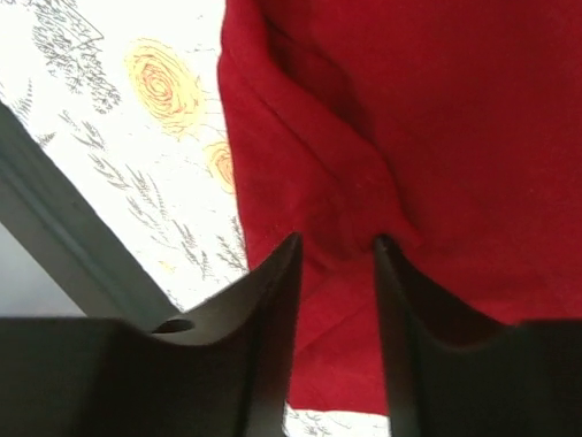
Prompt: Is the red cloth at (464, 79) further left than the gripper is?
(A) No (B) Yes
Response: (A)

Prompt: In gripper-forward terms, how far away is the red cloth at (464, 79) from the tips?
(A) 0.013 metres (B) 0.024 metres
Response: (A)

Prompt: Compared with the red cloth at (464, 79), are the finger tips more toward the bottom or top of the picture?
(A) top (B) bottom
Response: (B)

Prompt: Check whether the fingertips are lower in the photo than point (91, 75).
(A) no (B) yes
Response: (B)

